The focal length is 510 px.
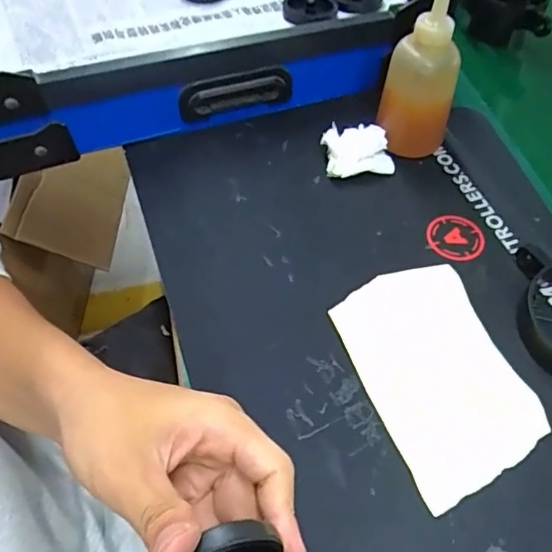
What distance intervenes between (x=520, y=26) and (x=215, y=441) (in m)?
0.641

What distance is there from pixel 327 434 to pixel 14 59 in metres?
0.429

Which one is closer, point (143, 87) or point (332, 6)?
point (143, 87)

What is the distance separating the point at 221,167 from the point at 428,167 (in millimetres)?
196

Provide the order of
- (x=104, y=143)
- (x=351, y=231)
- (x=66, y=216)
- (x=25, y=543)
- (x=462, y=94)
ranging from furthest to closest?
(x=66, y=216)
(x=462, y=94)
(x=104, y=143)
(x=351, y=231)
(x=25, y=543)

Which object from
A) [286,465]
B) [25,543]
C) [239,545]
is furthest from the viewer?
[25,543]

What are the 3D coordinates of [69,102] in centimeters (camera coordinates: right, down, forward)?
(-17.2, -14.6, 45.3)

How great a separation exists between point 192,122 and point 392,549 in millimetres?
399

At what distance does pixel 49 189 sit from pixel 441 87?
0.927 m

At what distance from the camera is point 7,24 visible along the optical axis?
0.513 meters

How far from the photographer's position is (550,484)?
11.74 inches

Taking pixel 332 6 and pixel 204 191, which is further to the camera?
pixel 332 6

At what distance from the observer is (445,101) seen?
0.440 m

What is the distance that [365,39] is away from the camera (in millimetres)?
501

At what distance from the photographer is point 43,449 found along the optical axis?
418mm

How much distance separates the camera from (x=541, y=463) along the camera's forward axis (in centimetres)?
30.5

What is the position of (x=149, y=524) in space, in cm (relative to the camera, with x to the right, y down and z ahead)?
(-4.9, 9.7, 20.6)

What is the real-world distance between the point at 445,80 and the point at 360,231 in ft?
0.475

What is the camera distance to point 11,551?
1.014 feet

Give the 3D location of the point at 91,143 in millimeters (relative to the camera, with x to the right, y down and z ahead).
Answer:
(-165, -120, 485)

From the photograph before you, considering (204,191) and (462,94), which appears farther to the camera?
(462,94)

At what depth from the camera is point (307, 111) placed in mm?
533

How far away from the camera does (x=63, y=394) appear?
0.255 metres
